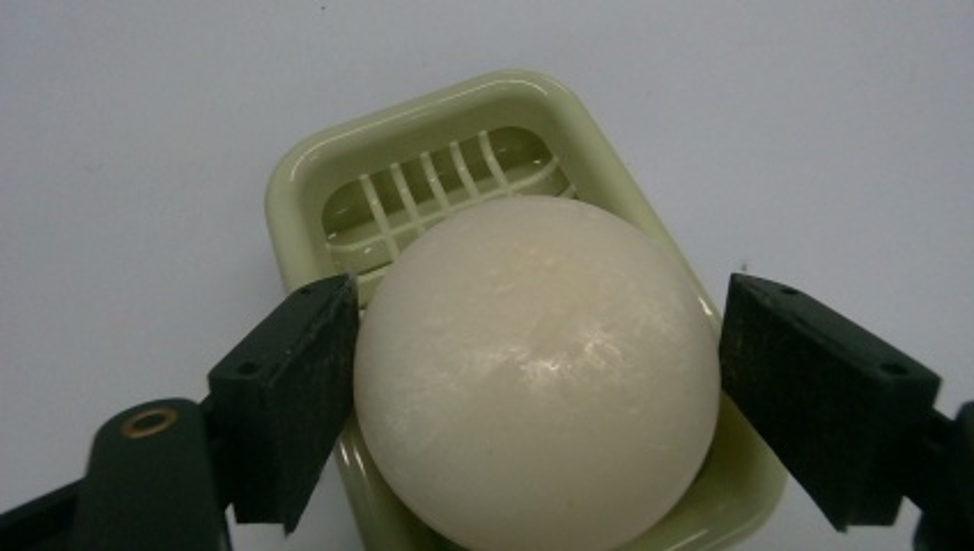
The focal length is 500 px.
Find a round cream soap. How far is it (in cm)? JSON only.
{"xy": [538, 373], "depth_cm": 7.5}
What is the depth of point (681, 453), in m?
0.077
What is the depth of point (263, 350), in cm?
7.0
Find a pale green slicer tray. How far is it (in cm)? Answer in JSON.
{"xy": [499, 136], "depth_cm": 14.1}
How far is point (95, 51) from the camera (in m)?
0.182
